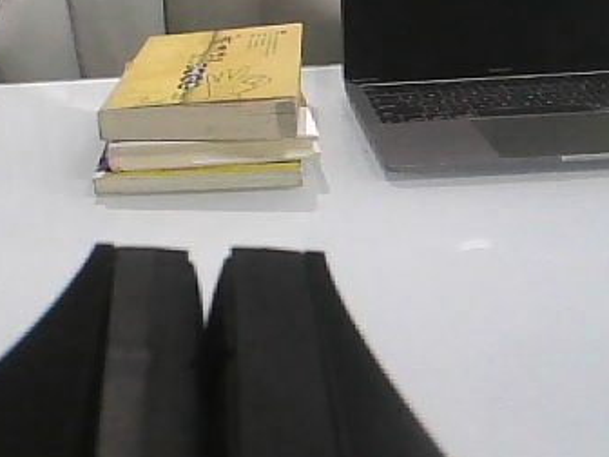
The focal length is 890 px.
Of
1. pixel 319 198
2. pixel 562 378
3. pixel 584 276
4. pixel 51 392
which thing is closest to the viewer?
pixel 51 392

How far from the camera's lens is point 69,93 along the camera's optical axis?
2.830 feet

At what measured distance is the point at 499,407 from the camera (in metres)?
0.433

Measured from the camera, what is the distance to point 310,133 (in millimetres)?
648

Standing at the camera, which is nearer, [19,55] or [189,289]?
[189,289]

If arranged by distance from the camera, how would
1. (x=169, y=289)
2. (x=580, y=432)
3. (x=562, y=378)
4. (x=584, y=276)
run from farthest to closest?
1. (x=584, y=276)
2. (x=562, y=378)
3. (x=580, y=432)
4. (x=169, y=289)

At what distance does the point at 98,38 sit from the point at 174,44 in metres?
0.385

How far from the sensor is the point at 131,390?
8.8 cm

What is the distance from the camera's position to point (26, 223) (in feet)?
1.974

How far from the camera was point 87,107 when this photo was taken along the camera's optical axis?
822mm

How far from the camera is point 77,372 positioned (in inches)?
3.39

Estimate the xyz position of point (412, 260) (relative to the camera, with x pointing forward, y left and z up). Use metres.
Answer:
(0.554, -0.064, -0.018)

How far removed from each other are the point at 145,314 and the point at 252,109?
53.2 centimetres

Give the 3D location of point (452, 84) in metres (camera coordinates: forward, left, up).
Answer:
(0.825, -0.135, 0.132)

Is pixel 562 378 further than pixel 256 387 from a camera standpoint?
Yes

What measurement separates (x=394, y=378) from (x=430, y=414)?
0.029 meters

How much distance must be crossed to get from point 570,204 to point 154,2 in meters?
0.718

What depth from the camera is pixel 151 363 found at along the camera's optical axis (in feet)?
0.303

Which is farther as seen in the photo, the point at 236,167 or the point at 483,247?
the point at 236,167

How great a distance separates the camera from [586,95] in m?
0.789

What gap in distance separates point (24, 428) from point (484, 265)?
1.603ft

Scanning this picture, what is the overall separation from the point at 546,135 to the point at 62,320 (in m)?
0.649

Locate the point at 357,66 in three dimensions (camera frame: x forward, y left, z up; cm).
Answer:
(83.2, -5.1, 15.2)
